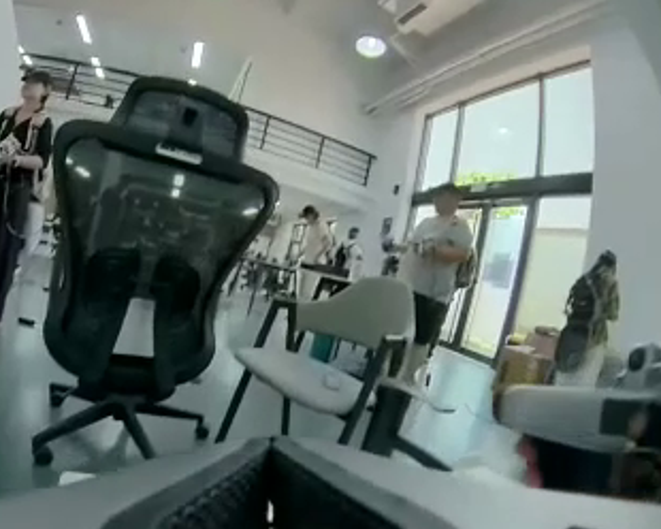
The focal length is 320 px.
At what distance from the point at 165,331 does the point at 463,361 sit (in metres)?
4.567

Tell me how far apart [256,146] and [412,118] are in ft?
10.508

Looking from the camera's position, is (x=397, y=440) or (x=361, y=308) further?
(x=361, y=308)

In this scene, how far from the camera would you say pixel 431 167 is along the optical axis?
6181mm

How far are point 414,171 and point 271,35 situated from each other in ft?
13.212

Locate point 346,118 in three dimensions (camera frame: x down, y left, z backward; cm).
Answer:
(-323.7, -42.0, -691.7)

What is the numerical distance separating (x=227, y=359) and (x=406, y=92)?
20.032ft

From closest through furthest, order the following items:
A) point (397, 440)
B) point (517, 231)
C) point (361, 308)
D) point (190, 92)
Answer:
point (397, 440) → point (190, 92) → point (361, 308) → point (517, 231)

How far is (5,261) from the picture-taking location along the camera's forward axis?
52.34 inches

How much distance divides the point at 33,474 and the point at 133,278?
68.3cm

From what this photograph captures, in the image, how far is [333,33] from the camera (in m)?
6.075

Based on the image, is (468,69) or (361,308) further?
(468,69)

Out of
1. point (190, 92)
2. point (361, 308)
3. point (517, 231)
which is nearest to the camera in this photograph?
point (190, 92)

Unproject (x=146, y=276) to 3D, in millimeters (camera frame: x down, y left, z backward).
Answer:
(27, 468, -733)

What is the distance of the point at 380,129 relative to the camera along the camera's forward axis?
7.281 m

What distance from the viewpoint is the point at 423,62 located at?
5.611 metres

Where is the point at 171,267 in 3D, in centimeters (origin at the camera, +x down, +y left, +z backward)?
(0.6, 40.7, -76.1)

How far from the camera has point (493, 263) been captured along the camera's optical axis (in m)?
4.757

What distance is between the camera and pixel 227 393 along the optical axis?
5.137ft

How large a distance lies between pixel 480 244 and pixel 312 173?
3.409 metres

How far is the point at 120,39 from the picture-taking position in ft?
17.224

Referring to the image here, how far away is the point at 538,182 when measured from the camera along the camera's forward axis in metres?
4.163

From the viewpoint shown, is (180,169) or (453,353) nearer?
(180,169)
